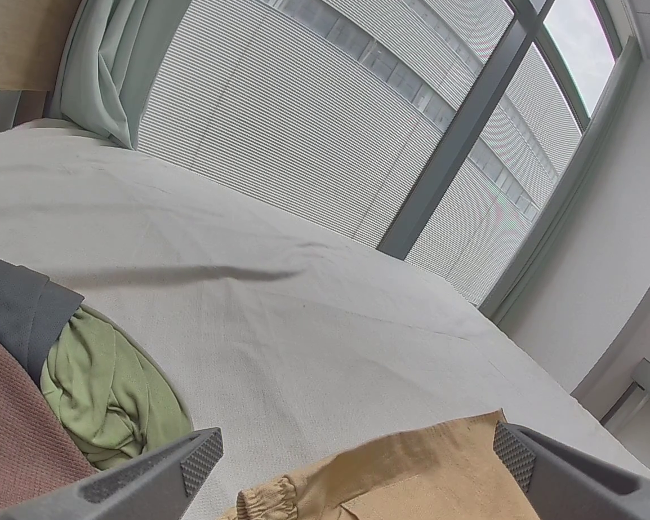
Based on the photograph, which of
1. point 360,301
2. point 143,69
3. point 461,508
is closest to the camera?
point 461,508

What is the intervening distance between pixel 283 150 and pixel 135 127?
545 millimetres

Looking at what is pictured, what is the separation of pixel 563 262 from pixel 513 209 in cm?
54.3

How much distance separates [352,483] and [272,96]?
116.9 centimetres

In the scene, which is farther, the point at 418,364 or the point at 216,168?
the point at 216,168

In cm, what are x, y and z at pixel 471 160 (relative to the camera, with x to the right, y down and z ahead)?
(77.6, -54.9, 142.5)

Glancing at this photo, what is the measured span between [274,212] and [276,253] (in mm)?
413

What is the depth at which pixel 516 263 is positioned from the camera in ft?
5.835

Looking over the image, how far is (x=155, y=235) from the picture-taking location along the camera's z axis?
451mm

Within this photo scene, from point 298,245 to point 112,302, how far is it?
21.42 inches

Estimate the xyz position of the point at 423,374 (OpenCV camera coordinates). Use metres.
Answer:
(0.172, 0.202, 0.472)

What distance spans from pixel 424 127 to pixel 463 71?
39.0cm

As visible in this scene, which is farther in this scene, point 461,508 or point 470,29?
point 470,29

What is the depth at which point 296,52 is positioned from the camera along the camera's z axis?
0.978 m

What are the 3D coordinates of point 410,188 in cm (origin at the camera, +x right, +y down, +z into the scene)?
(44.1, -37.8, 146.4)

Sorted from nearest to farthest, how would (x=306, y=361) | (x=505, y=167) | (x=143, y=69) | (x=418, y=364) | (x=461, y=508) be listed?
(x=461, y=508) → (x=306, y=361) → (x=418, y=364) → (x=143, y=69) → (x=505, y=167)

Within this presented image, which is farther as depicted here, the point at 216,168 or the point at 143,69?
the point at 216,168

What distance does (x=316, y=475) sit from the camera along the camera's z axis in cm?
15.6

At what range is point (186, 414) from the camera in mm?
201

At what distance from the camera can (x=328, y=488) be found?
16.6 centimetres

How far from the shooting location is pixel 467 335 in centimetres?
83.0

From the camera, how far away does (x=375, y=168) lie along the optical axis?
133.5 cm

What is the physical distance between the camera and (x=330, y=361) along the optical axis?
386mm
